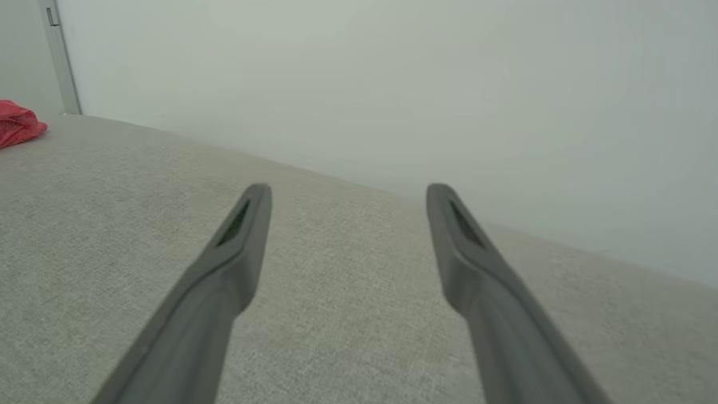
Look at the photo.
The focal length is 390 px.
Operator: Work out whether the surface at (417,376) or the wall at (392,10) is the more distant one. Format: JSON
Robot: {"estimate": "wall at (392,10)"}
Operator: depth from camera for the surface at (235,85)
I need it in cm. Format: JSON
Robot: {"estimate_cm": 63.3}
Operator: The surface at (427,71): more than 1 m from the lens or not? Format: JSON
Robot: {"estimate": false}
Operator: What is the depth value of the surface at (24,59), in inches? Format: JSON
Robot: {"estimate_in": 28.3}
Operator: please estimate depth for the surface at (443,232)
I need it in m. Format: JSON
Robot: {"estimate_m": 0.092}
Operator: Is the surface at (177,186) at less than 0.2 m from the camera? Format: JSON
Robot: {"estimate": false}
